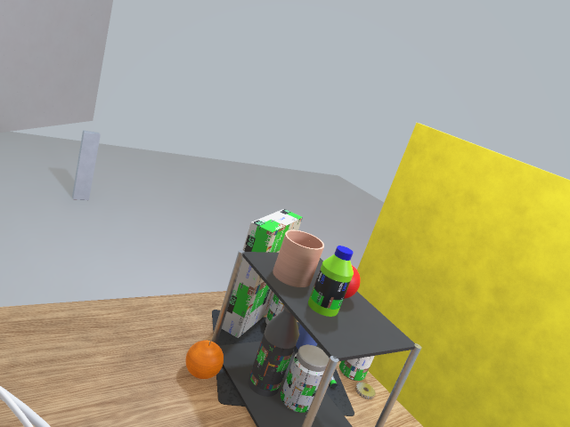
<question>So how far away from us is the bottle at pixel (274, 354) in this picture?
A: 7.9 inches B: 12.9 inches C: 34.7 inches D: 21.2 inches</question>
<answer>C: 34.7 inches</answer>
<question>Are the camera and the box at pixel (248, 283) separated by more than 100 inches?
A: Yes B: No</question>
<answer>B: No</answer>
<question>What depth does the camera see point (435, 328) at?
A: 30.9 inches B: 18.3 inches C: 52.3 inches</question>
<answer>C: 52.3 inches</answer>
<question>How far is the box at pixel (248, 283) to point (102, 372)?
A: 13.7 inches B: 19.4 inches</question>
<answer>A: 13.7 inches</answer>
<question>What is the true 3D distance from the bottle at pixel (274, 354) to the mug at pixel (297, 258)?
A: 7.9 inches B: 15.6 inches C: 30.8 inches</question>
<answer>A: 7.9 inches</answer>
